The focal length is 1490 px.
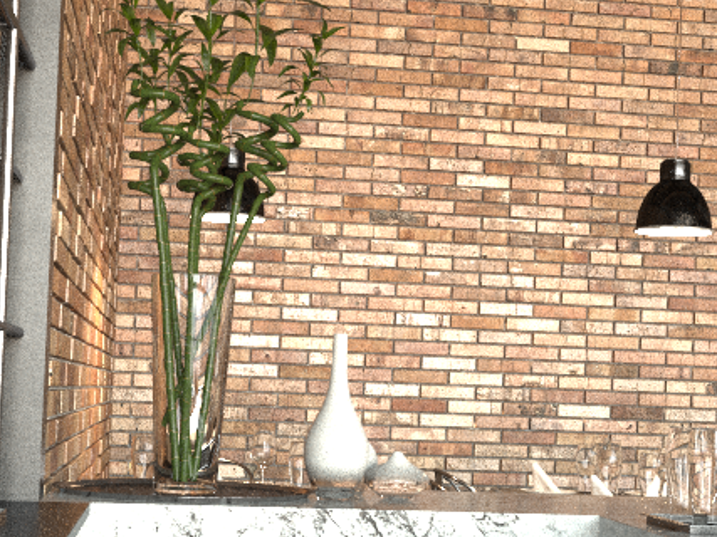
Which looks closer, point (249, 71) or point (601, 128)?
point (249, 71)

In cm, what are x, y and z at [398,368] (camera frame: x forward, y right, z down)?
(751, 20, 51)

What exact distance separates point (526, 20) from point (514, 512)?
4.80 meters

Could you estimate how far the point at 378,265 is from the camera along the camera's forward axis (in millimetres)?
7515

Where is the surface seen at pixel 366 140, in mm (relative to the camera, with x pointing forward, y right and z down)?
(7562, 45, -645)

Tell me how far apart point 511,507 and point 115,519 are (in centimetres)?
92

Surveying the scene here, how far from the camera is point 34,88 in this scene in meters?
3.22

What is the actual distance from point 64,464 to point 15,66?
1.72 metres

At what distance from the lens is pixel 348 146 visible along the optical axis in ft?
24.8

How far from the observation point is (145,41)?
7461mm

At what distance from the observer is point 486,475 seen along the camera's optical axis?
7504 mm

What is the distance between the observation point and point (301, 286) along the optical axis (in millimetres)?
7463

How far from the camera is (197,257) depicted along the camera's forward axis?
3696mm

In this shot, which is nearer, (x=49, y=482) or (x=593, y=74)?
(x=49, y=482)

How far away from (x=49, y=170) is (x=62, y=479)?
1128 millimetres

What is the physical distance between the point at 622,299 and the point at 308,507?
184 inches

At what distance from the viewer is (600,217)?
768 centimetres

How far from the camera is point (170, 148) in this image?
3602mm

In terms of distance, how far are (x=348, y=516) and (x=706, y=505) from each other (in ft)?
2.53

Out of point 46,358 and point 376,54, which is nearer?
point 46,358

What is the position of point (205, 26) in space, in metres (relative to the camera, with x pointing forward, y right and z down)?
(3.42, -0.34, -0.55)

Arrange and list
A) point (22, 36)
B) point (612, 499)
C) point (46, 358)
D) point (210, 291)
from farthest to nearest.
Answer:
point (612, 499) > point (210, 291) > point (46, 358) > point (22, 36)

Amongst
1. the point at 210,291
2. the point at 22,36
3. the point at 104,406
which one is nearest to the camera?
the point at 22,36
